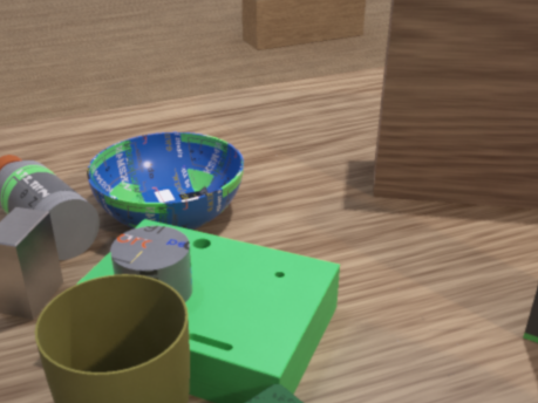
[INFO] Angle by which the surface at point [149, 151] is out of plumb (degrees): 19 deg
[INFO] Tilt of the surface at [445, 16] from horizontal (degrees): 90 deg
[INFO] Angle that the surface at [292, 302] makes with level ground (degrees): 0 deg
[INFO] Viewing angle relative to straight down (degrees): 60 deg
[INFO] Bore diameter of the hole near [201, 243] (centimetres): 1.2 cm
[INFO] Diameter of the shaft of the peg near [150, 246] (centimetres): 4.2 cm
